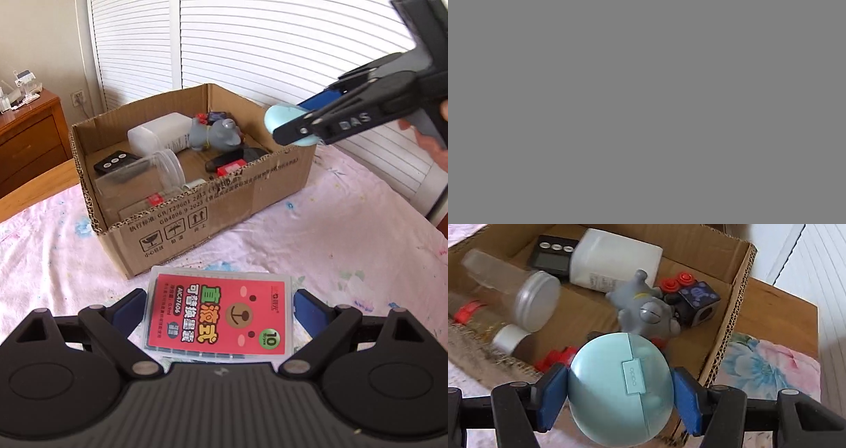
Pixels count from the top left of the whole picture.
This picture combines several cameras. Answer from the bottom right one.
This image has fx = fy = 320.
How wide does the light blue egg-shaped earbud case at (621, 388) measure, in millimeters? 46 mm
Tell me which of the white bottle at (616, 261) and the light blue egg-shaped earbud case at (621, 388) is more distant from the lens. the white bottle
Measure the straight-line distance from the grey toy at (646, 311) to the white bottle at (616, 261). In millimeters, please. 79 mm
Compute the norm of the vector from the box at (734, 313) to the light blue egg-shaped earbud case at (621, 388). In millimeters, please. 150 mm
